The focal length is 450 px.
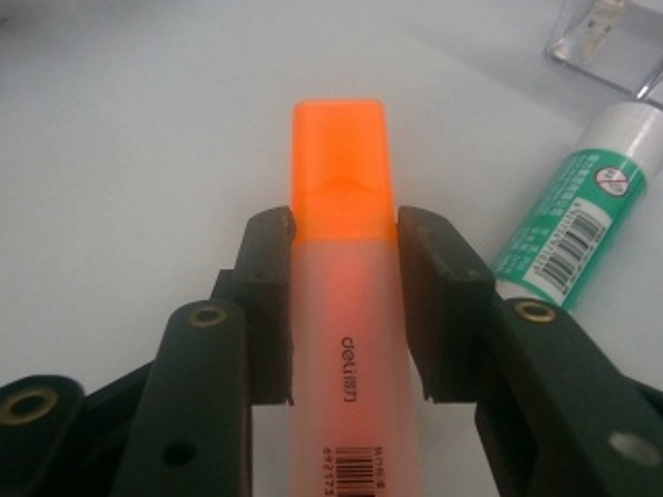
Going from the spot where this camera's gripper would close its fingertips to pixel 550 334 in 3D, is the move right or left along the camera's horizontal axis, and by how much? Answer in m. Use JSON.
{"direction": "right", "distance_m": 0.028}

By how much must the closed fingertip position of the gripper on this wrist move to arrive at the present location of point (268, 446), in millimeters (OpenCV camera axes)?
(-20, 44, 1)

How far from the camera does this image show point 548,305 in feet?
0.247

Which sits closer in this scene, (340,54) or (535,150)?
(535,150)

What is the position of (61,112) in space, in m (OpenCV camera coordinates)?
(-0.114, -0.057, 0.184)

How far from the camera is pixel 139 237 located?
6.05 inches

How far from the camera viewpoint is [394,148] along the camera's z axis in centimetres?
17.2

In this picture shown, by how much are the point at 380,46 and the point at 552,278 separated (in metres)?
0.134

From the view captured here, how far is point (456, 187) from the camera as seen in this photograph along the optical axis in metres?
0.162

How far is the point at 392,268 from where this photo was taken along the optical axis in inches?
3.86

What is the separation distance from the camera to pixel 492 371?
74 mm

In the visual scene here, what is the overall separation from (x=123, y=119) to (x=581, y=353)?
182mm

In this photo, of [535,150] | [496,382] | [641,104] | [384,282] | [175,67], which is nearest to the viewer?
[496,382]

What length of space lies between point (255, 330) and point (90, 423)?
1.10 inches

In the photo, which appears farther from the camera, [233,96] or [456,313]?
[233,96]

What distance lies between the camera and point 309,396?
88mm

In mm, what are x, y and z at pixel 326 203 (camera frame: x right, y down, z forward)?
(-1, -10, 102)

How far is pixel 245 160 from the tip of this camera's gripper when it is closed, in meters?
0.079

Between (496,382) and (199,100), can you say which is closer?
(496,382)

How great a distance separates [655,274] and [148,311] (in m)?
0.160

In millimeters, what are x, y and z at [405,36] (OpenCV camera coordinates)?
(33, -97, 205)

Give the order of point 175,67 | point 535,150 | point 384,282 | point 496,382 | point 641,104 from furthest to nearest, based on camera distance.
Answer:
point 175,67, point 535,150, point 641,104, point 384,282, point 496,382

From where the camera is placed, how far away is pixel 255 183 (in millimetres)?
165

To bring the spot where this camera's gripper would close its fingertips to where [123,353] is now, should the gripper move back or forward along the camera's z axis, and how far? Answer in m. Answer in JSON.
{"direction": "forward", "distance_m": 0.021}

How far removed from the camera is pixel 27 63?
201mm

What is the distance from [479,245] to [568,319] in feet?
0.264

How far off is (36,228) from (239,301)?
12.2 cm
